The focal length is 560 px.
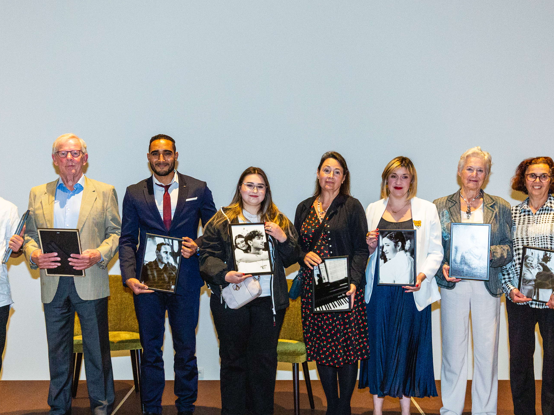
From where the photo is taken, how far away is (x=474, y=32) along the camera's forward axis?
5.07m

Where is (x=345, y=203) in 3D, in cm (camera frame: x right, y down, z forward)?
(44, -3, 359)

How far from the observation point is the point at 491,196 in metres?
3.65

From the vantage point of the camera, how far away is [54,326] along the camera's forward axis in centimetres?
371

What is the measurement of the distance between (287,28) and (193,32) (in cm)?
84

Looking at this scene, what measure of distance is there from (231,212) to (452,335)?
166cm

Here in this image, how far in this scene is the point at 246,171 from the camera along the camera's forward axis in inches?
138

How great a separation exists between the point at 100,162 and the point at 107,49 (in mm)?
1008

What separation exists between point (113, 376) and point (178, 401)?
726 millimetres

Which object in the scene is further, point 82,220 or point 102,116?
point 102,116

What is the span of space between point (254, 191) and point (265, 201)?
0.13m

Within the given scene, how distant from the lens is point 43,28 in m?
5.12

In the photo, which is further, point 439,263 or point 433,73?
point 433,73

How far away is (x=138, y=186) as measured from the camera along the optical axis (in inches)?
148

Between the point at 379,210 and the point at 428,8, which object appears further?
the point at 428,8

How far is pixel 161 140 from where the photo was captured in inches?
145

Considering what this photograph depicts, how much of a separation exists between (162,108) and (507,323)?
11.3ft

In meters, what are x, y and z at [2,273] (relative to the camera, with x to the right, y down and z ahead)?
(-1.83, 0.44, 3.76)

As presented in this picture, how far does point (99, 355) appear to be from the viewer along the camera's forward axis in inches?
147

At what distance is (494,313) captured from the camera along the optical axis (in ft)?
11.9

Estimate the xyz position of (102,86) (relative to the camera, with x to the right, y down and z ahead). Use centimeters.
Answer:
(-156, -108, 510)
